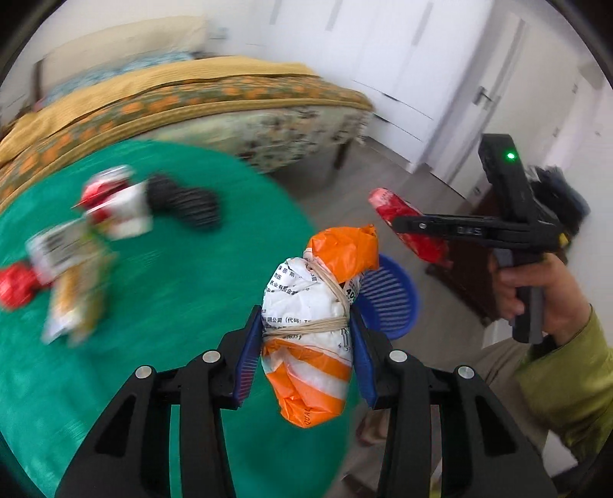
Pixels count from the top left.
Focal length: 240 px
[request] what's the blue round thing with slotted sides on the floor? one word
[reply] Basket
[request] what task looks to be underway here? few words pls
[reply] Picking up packets from a table
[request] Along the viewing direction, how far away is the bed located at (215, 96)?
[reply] 50.8 centimeters.
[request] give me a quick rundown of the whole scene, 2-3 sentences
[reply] A black gripper holds an orange and white packet tied with a rubber band, above a green-topped table with several other packets on it. On the right, a person's hand holds a second black gripper device with a red item at its tip. Behind are a bed with a patterned cover, white cabinets, a door and a blue basket on the floor.
